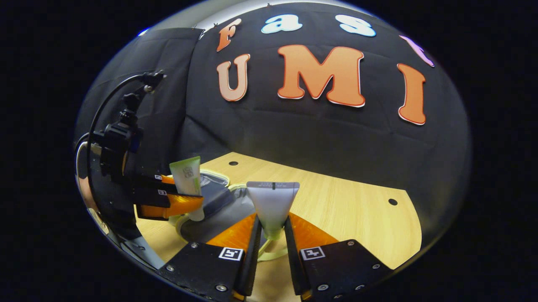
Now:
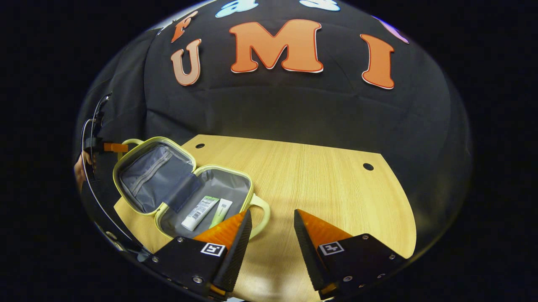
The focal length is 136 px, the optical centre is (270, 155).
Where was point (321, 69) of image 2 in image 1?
[362, 104]
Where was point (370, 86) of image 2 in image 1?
[404, 122]
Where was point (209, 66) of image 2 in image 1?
[255, 85]
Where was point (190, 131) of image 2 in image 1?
[225, 147]
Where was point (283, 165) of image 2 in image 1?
[314, 194]
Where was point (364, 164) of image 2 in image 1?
[389, 199]
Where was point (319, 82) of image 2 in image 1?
[359, 116]
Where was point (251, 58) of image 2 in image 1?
[298, 84]
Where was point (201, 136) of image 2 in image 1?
[236, 155]
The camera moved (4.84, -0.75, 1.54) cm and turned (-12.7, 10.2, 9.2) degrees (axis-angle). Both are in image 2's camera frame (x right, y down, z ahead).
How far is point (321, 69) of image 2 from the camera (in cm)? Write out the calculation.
Same point in image 1: (362, 104)
Lens distortion: too large to triangulate
Depth by eye: about 35.9 cm
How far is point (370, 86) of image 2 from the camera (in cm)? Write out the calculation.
Same point in image 1: (404, 122)
Lens distortion: too large to triangulate
Depth by eye: about 33.6 cm
